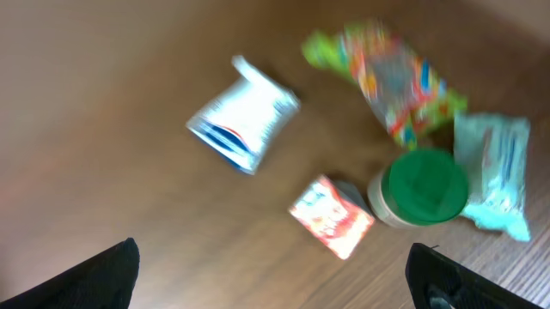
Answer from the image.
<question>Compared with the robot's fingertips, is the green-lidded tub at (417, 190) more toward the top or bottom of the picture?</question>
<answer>The green-lidded tub at (417, 190) is nearer the top of the picture than the robot's fingertips.</answer>
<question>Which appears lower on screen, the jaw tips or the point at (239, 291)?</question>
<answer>The point at (239, 291) is lower in the frame.</answer>
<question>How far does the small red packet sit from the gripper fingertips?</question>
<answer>The gap is 0.214 m.</answer>
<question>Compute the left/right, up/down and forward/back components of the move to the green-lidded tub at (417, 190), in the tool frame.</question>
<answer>Go 0.124 m to the right, 0.057 m down and 0.134 m forward.</answer>
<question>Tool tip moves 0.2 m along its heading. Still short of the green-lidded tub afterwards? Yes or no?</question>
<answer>No</answer>
